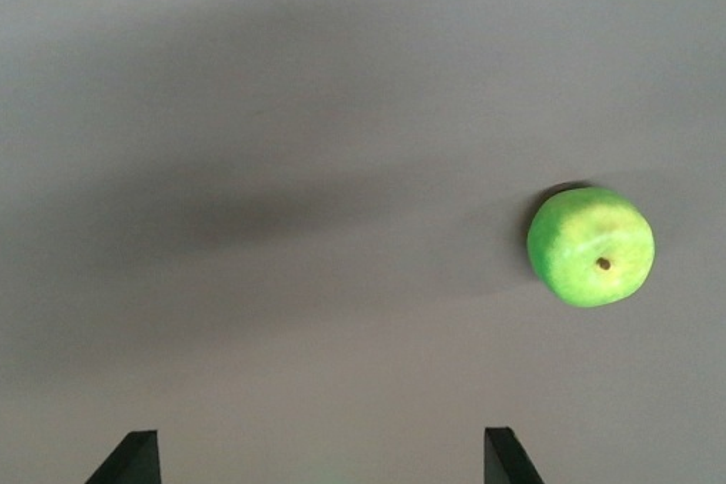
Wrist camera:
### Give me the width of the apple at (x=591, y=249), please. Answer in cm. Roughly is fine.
About 8 cm across.

